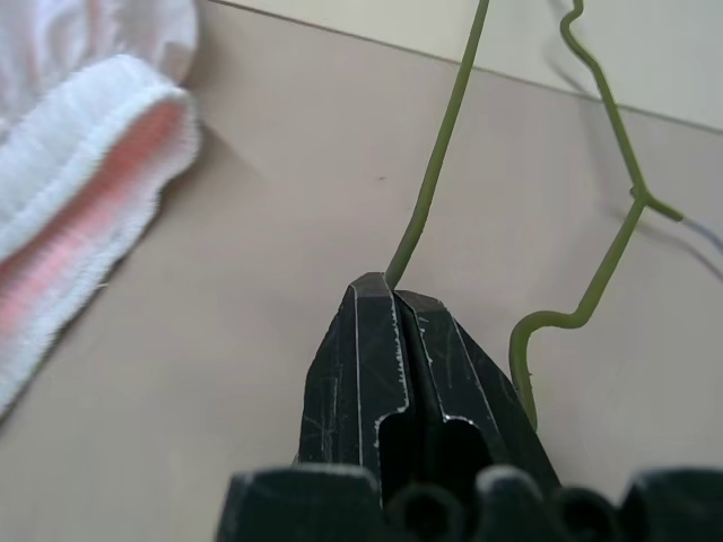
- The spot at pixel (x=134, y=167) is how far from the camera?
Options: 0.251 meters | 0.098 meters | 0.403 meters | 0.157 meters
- 0.157 meters
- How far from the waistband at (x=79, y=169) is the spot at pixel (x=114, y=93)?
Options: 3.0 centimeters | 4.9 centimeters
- 3.0 centimeters
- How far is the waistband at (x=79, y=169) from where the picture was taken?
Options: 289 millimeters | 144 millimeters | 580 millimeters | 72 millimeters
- 144 millimeters
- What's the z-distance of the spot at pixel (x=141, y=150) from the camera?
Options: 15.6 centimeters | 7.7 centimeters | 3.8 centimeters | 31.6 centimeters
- 15.6 centimeters
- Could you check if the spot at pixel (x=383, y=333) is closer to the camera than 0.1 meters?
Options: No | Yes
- Yes
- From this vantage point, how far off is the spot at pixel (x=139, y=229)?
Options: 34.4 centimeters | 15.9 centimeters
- 15.9 centimeters
